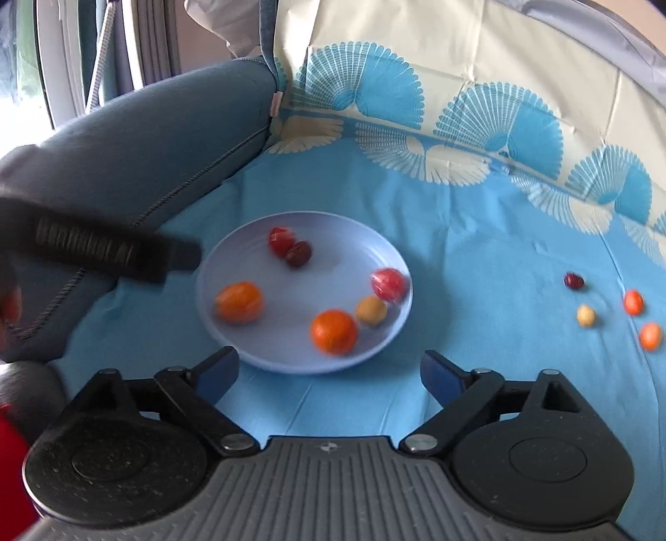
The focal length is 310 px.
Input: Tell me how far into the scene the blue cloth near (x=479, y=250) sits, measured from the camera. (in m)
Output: 0.364 meters
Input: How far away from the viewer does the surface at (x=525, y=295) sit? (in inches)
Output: 12.3 inches
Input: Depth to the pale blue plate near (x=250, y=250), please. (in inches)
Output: 12.8 inches
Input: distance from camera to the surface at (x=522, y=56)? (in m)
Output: 0.386 meters
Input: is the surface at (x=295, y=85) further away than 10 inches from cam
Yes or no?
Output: yes
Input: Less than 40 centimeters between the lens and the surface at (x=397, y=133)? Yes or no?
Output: no
